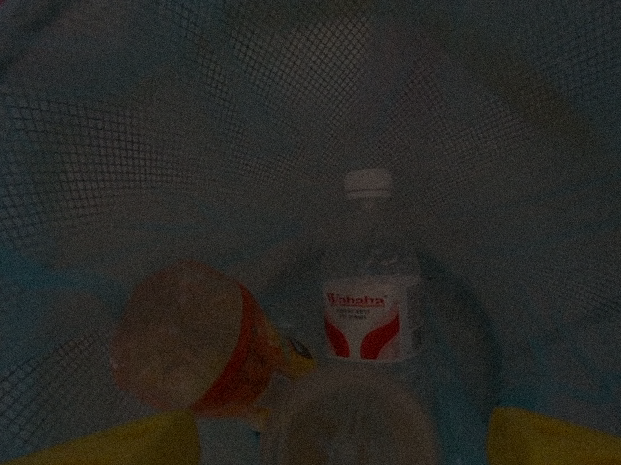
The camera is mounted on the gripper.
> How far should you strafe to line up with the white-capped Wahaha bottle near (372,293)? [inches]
0.9 to the right
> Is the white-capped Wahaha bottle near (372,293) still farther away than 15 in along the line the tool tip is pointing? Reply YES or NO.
NO.
